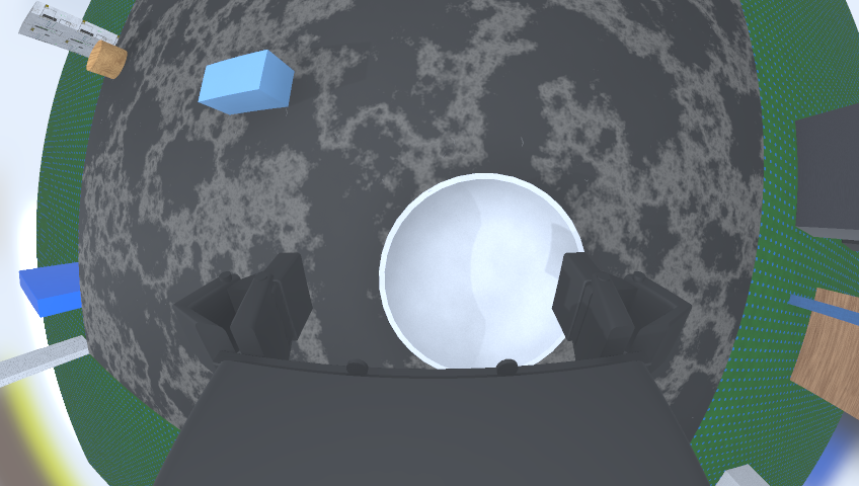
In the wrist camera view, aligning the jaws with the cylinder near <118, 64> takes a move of thirty-seven centimetres to the left and seventeen centimetres up.
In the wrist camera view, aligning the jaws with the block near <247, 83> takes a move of eleven centimetres to the left and eight centimetres up.
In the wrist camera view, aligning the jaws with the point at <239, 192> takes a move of fourteen centimetres to the left and one centimetre up.
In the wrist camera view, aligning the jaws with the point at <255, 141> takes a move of thirteen centimetres to the left and four centimetres up.
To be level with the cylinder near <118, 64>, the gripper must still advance eighteen centimetres.
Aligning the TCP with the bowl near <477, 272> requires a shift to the right.
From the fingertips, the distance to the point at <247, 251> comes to sixteen centimetres.
